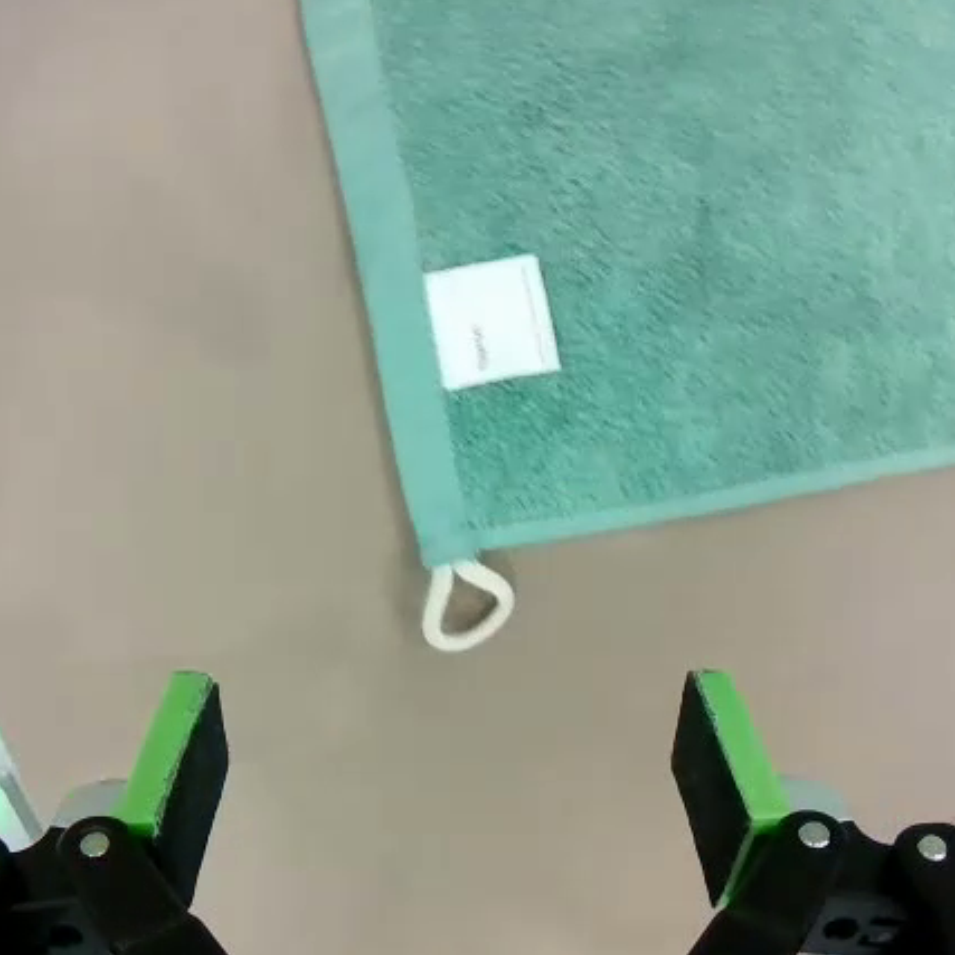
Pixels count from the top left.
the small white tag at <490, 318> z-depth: 0.220 meters
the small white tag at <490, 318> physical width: 0.032 meters
